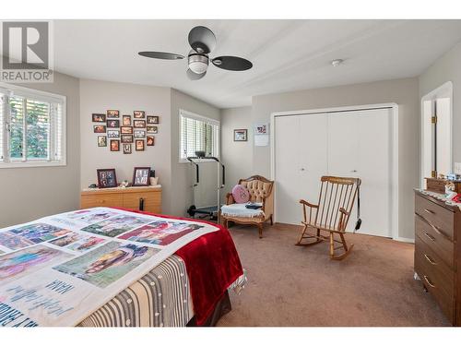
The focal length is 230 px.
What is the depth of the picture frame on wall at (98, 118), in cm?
370.7
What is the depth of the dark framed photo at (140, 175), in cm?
388.3
